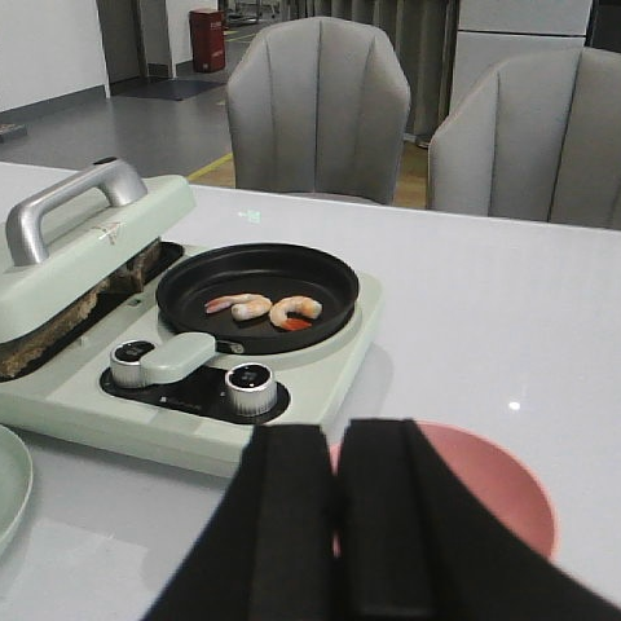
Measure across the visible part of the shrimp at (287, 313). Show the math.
Real size ≈ 4.0 cm
Edge pixels: (269, 313), (320, 313)
Size in the image = 320 - 269 = 51 px
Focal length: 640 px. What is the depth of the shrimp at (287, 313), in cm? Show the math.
Depth = focal length * real size / size in the image = 640 * 4.0 / 51 = 50.2 cm
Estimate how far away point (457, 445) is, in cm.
37.6
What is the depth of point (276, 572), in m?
0.075
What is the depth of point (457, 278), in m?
0.711
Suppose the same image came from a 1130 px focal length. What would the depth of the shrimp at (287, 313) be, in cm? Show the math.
Depth = focal length * real size / size in the image = 1130 * 4.0 / 51 = 88.6 cm
